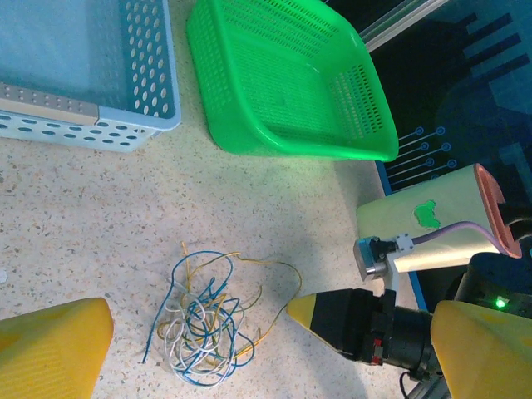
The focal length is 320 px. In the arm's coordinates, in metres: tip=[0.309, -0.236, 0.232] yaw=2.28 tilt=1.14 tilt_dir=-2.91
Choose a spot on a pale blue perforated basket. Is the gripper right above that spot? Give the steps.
Pale blue perforated basket: at (89, 75)
Where the gripper would land: (60, 339)
Error right in the image ≈ -0.039 m (measured parallel to the ground, though from here the point appears right of the landing spot)
Error up in the image ≈ 0.231 m
Image right, in the arm's axes = (cos(yaw), sin(yaw)) = (cos(2.28), sin(2.28)) = (-0.651, 0.759)
Image up, in the arm's axes = (-sin(yaw), cos(yaw)) = (-0.759, -0.651)
Move = error right · image right + error up · image up = -0.039 · (-0.651, 0.759) + 0.231 · (-0.759, -0.651) = (-0.150, -0.180) m
New position = tip + move = (0.309, -0.236) + (-0.150, -0.180) = (0.159, -0.416) m
Distance to move = √((-0.150)² + (-0.180)²) = 0.234 m
Lined up (within 0.02 m)? 0.234 ≥ 0.02, so no
